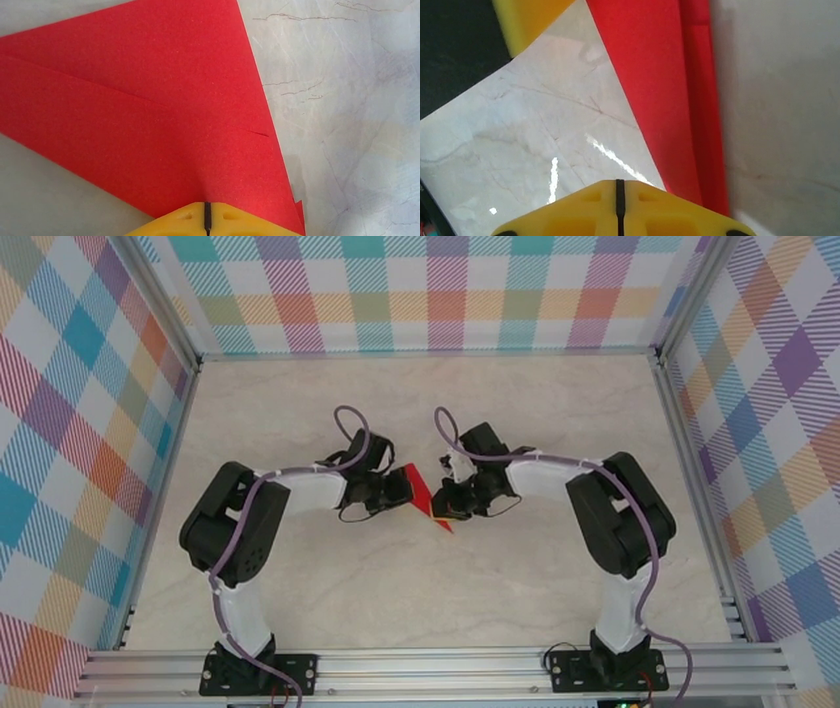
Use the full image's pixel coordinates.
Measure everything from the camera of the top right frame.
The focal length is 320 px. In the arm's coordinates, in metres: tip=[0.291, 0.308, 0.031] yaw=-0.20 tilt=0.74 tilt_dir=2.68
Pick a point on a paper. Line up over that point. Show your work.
Paper: at (644, 5)
Going straight down, the gripper lands at: (659, 168)
Gap right in the image ≈ -0.005 m
Gap up in the image ≈ 0.054 m
Image right, in the arm's axes = (cos(yaw), sin(yaw)) = (cos(-0.20), sin(-0.20)) = (0.980, -0.199)
Image up, in the arm's axes = (-sin(yaw), cos(yaw)) = (0.199, 0.980)
Move = gap right × image right + gap up × image up = -0.005 × (0.980, -0.199) + 0.054 × (0.199, 0.980) = (0.006, 0.054) m
Goal = tip + move = (0.291, 0.308) + (0.006, 0.054) = (0.297, 0.362) m
Distance to move = √(0.006² + 0.054²) = 0.054 m
Lined up already (within 0.02 m)? 0.054 ≥ 0.02, so no
